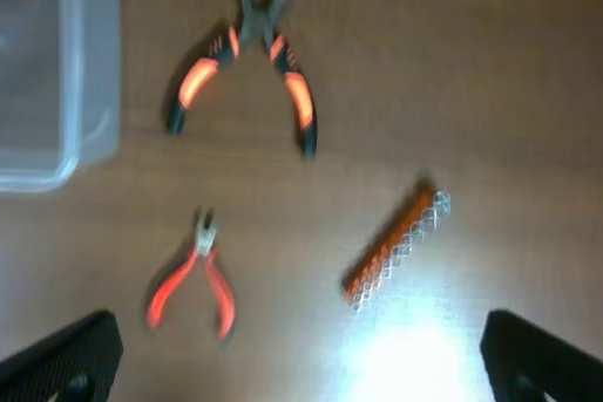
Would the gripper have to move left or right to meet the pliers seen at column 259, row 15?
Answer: left
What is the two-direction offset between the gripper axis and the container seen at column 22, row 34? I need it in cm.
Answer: 20.8 centimeters to the left and 6.0 centimeters up
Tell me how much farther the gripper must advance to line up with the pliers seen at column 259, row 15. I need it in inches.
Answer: around 9.8 inches
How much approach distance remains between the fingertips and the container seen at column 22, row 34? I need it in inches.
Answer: around 9.2 inches
